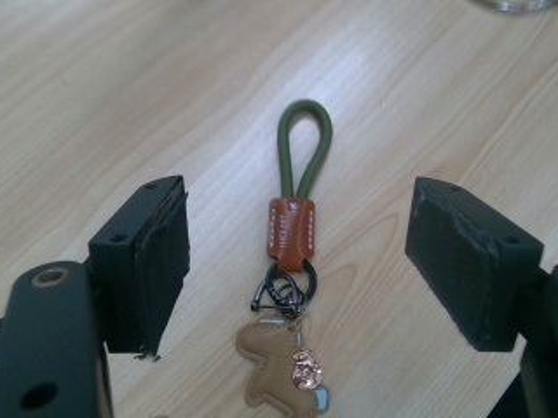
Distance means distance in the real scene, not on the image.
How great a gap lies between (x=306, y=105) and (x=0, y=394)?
0.696 feet

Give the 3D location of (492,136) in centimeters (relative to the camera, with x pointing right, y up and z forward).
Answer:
(13.2, 4.5, 23.3)

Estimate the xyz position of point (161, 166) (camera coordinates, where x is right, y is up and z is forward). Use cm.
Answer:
(-7.0, 2.5, 22.5)

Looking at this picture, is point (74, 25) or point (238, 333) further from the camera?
point (74, 25)

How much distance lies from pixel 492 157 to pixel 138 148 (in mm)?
214

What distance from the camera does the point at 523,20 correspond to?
25.7 centimetres

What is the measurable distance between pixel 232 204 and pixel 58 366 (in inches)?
6.65

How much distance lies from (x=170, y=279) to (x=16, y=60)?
236 mm

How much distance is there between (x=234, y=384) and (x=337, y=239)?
0.309ft

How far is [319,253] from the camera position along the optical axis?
8.37 inches

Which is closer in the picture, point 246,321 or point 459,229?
point 459,229

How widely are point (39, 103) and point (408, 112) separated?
9.13 inches

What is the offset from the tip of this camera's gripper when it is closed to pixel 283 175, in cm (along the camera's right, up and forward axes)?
(-0.1, 1.5, 11.4)

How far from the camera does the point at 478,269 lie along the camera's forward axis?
3.16 inches

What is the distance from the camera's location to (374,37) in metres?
0.25

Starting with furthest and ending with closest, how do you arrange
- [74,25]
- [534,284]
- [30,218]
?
1. [74,25]
2. [30,218]
3. [534,284]

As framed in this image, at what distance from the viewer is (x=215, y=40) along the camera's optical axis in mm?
249

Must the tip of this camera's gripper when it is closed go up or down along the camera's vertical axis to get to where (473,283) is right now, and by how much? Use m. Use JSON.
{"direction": "down", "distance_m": 0.021}

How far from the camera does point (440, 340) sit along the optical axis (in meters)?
0.20

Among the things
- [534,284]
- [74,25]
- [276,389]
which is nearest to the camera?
[534,284]

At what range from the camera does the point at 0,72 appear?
0.788 ft

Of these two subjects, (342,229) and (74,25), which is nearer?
(342,229)

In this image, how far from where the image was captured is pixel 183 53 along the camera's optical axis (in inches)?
9.68

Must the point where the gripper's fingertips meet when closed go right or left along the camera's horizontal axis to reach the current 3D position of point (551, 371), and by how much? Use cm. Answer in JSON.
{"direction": "right", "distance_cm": 4.4}

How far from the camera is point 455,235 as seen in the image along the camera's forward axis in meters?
0.09

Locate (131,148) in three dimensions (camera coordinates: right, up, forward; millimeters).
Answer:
(-89, 36, 228)

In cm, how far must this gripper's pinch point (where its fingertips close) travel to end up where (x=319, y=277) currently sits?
11.1
